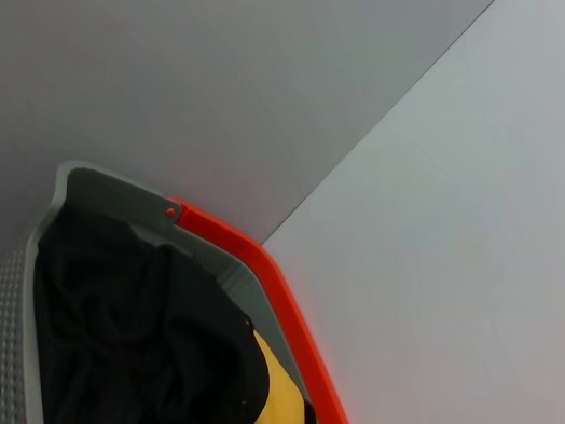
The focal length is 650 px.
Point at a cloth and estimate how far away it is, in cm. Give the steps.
Position in the image: (145, 342)
Endpoints: (36, 315), (244, 315)
Apparent span = 244 - 36 = 208 px
Physical span ≈ 14.4 cm
Depth = focal length * physical span / apparent span = 650 * 14.4 / 208 = 45.0 cm
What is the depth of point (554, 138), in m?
0.568
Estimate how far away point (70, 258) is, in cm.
50.1
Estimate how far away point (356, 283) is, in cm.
65.7
